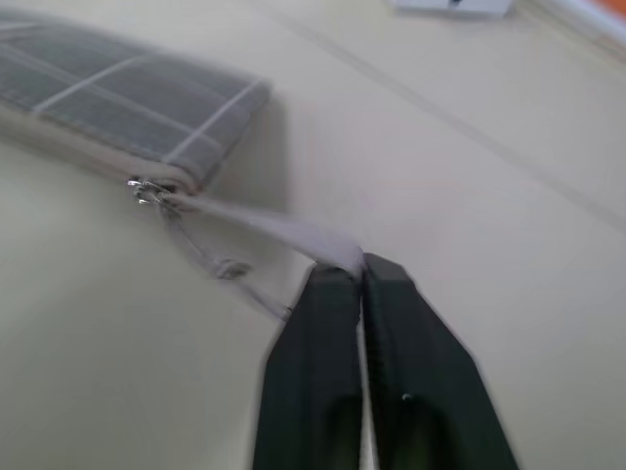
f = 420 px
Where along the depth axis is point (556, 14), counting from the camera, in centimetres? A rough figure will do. Somewhere near 33 centimetres.
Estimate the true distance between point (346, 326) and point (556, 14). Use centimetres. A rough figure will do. About 38 centimetres apart.
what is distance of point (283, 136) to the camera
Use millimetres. I'd say 221 millimetres.
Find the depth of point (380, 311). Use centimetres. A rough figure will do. Estimated at 7 centimetres.
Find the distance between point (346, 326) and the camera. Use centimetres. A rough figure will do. Roughly 7 centimetres from the viewpoint.
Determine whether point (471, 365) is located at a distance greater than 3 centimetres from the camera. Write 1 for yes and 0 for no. 1
